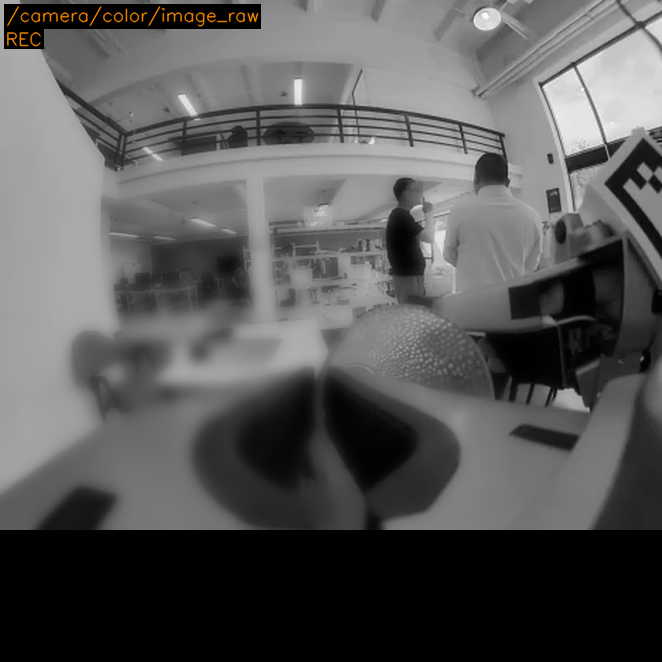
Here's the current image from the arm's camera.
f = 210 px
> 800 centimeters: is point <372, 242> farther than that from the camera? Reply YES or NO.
NO
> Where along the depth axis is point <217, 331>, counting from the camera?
104 centimeters
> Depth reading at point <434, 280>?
182 centimeters
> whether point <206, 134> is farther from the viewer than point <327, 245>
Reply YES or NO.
NO
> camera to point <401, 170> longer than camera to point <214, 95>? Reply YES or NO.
NO
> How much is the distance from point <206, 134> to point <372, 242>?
343 centimeters
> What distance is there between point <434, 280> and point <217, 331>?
175 centimeters
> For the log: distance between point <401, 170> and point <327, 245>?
405 centimeters
